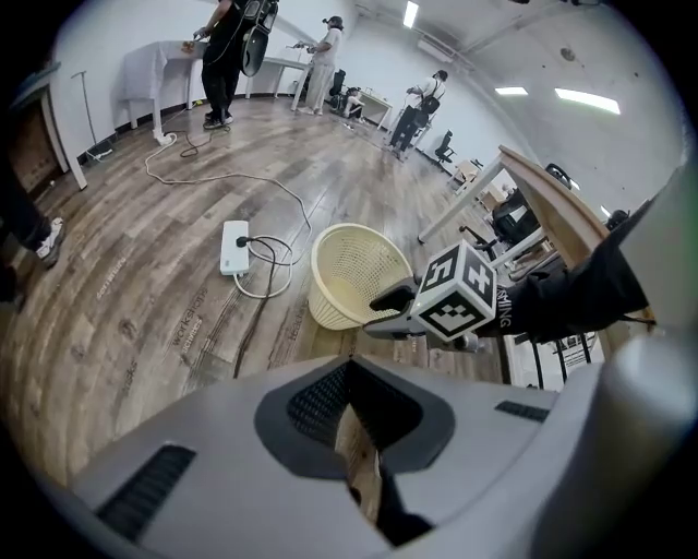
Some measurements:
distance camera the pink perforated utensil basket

The camera can't see the pink perforated utensil basket from here.

Which has the larger depth value, the white power strip or the surface at [205, 288]?

the white power strip

Find the wastebasket and give the pixel.

[354, 273]

Is the surface at [315, 321] at a shallower depth than the surface at [446, 151]? (yes/no)

yes

